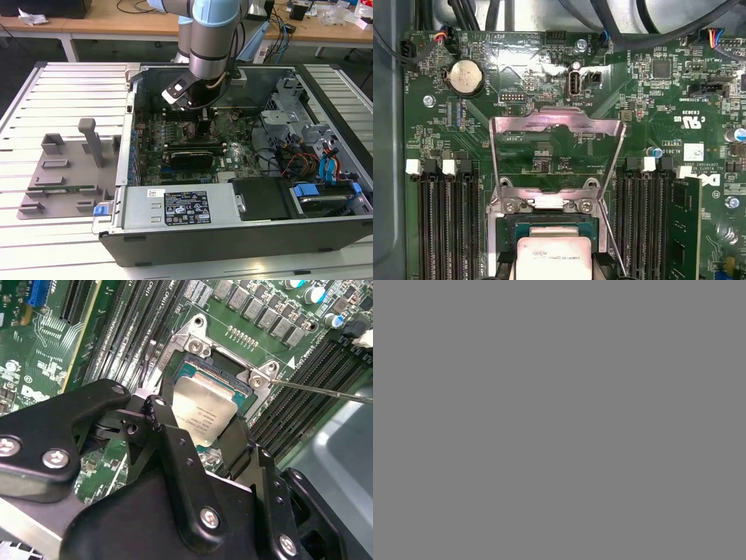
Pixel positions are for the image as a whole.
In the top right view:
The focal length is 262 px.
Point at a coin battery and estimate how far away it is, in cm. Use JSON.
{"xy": [466, 75], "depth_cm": 16.0}
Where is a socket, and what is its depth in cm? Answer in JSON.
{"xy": [504, 232], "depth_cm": 16.7}
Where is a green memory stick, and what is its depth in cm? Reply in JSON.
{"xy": [685, 228], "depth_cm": 14.9}
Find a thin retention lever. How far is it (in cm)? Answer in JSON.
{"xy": [615, 246], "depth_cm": 17.1}
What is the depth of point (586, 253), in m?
0.15
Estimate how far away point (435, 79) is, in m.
0.17
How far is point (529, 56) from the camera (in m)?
0.17
